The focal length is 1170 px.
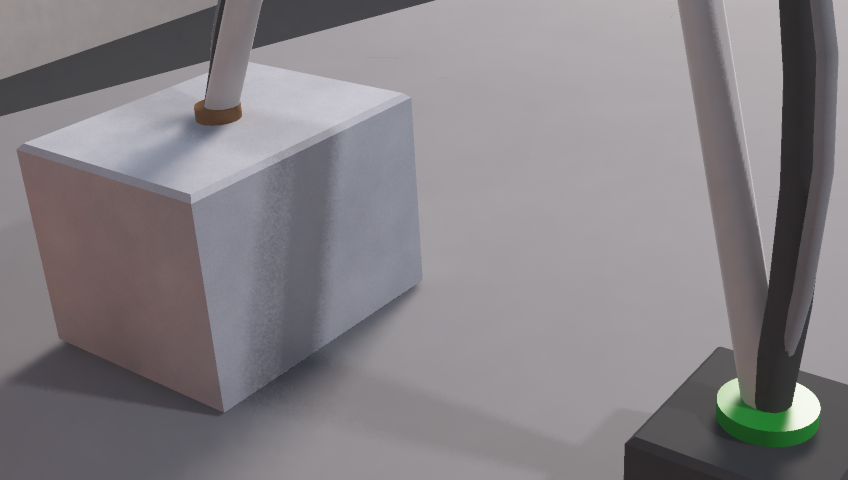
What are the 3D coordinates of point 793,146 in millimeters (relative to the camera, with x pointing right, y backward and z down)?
(94, -297, -24)

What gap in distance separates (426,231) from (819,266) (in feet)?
0.54

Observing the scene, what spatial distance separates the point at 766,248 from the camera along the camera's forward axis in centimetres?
47.7

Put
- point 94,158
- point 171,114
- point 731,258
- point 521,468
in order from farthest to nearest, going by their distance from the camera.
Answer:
1. point 171,114
2. point 94,158
3. point 521,468
4. point 731,258

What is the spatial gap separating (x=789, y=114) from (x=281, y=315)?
0.19 m

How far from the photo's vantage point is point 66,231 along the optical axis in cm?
40.6

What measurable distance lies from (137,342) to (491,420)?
0.415 ft

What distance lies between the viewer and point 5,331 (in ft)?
1.48

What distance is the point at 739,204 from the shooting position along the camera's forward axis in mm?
315

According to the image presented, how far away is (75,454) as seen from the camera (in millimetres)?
376

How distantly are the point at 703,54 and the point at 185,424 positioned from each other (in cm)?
20.4

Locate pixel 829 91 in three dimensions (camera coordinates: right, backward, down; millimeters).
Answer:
(99, -283, -36)

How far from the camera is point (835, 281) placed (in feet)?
1.48

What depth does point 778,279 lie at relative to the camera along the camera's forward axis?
1.004ft

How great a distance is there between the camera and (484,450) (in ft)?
1.20

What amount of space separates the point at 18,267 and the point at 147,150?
14.1cm

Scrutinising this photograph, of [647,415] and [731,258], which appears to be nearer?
[731,258]

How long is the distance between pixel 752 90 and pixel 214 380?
1.265ft

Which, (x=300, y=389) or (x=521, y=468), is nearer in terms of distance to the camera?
(x=521, y=468)

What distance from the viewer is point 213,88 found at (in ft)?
1.34

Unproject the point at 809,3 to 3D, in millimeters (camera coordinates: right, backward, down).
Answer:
(96, -289, -59)

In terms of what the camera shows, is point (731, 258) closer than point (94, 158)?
Yes

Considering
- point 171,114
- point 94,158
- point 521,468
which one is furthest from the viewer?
point 171,114
